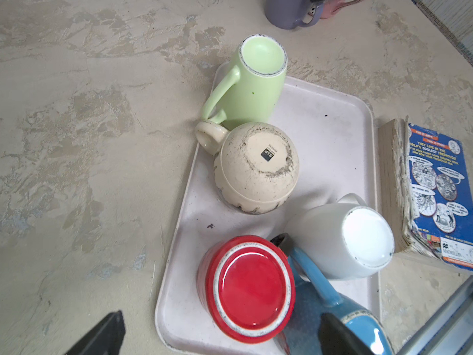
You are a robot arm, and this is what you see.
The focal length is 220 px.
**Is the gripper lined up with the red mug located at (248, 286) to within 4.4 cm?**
no

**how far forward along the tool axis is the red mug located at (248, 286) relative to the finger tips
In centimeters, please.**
7.1

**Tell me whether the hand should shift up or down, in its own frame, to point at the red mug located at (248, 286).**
down

